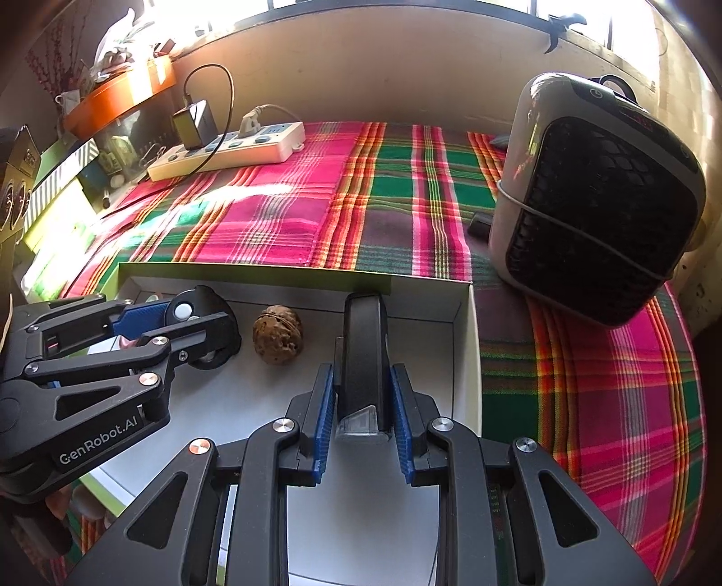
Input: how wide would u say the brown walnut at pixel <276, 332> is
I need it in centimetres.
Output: 2.4 centimetres
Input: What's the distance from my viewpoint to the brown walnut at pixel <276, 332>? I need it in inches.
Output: 4.7 inches
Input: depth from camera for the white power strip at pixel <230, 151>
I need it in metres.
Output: 0.268 metres
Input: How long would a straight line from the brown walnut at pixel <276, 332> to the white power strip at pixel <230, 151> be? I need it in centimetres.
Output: 26.9 centimetres
